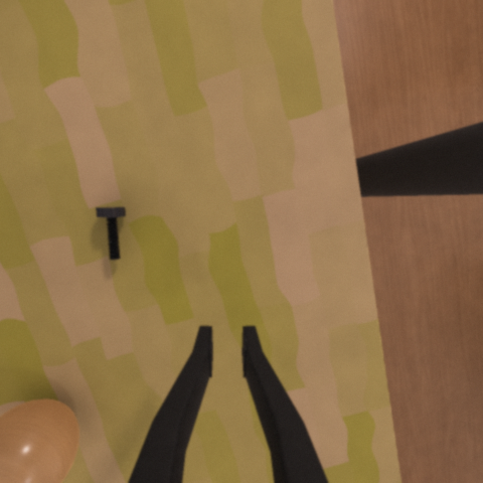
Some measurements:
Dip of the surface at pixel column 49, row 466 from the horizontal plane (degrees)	63
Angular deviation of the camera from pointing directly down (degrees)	12
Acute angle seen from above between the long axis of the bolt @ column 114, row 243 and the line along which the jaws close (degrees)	90
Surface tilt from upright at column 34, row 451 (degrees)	27
